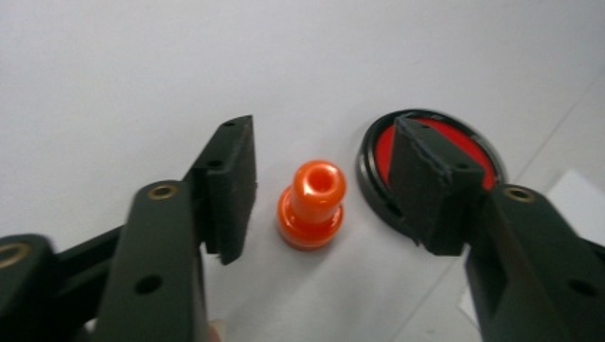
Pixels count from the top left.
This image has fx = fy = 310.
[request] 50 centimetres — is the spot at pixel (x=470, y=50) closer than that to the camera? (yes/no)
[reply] Yes.
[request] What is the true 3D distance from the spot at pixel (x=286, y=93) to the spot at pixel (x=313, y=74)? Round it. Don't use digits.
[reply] Two centimetres.
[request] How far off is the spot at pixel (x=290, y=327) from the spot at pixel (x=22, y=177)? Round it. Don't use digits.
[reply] Twelve centimetres.
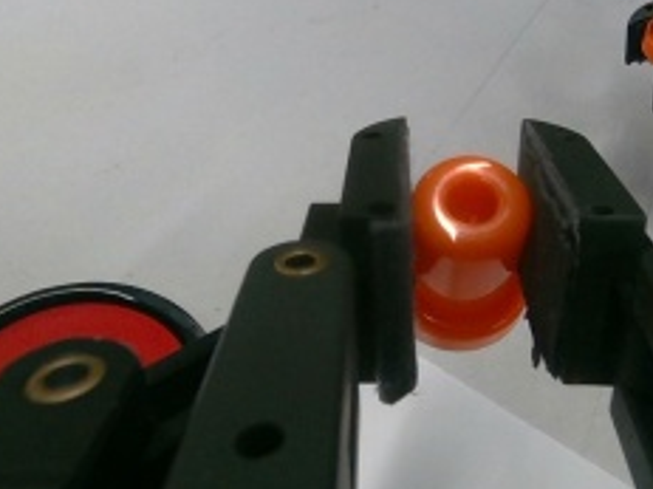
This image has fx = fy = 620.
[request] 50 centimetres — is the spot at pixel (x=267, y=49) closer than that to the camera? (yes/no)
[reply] Yes.
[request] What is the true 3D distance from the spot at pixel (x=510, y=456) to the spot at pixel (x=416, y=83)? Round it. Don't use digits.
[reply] Seventeen centimetres.
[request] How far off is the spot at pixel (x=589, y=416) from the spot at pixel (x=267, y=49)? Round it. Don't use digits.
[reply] Twenty centimetres.
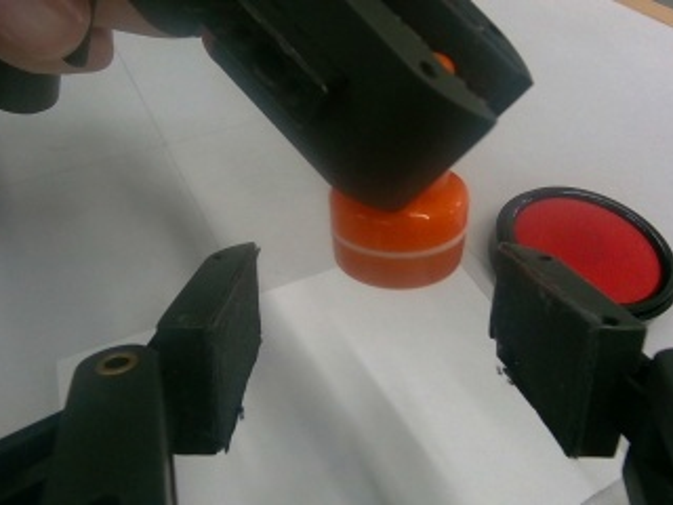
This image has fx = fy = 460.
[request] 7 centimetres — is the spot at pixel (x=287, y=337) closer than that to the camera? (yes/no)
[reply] No.
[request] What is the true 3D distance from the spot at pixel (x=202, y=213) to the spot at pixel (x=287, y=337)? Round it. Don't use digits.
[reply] Seven centimetres.
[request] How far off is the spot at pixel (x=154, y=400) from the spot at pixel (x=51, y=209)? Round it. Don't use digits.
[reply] Seventeen centimetres.
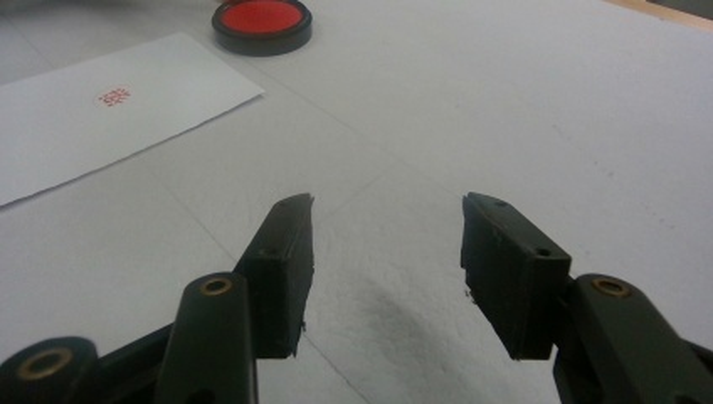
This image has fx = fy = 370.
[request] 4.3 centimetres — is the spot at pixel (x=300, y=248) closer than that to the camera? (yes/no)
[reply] No.
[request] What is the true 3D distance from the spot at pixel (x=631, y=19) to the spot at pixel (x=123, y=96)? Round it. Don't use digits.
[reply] Thirty-nine centimetres.
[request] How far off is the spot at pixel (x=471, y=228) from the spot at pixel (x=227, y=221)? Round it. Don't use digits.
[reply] Ten centimetres.
